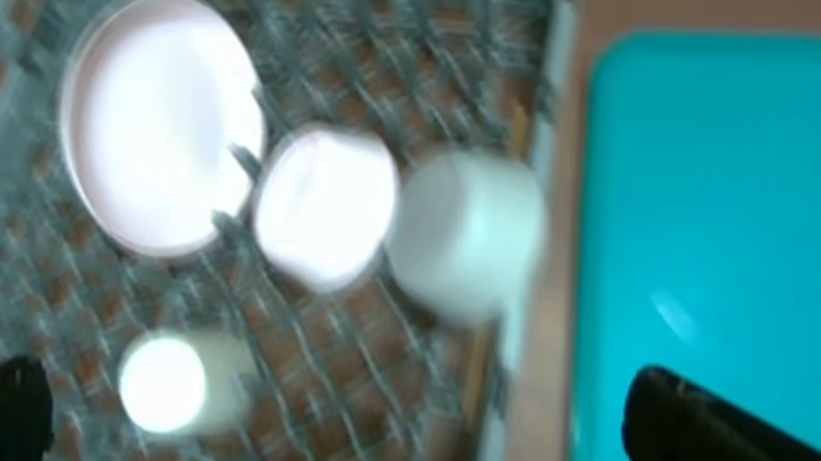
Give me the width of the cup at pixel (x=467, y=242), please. 9.9 cm
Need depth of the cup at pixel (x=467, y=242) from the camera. 35.2 cm
